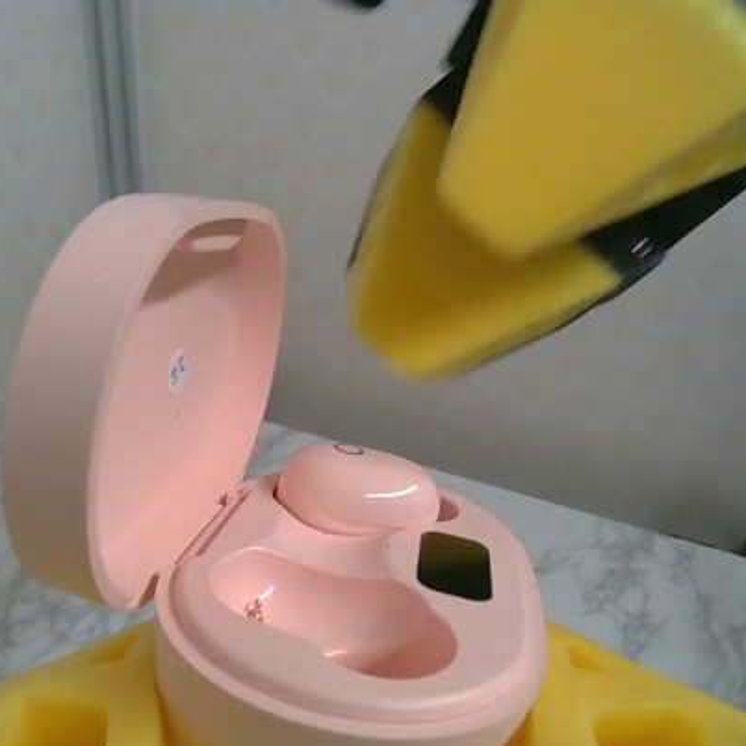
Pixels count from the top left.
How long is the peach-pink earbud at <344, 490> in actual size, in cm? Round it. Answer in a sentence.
In the real world, the longest dimension of the peach-pink earbud at <344, 490> is about 2 cm.
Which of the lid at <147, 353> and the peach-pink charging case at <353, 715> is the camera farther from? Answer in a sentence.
In this photo, of the lid at <147, 353> and the peach-pink charging case at <353, 715>, the more distant one is the lid.
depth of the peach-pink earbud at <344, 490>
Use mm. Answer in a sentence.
From the lens, the peach-pink earbud at <344, 490> is about 88 mm away.
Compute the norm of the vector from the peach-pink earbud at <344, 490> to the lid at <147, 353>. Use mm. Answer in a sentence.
The distance of the peach-pink earbud at <344, 490> from the lid at <147, 353> is about 28 mm.
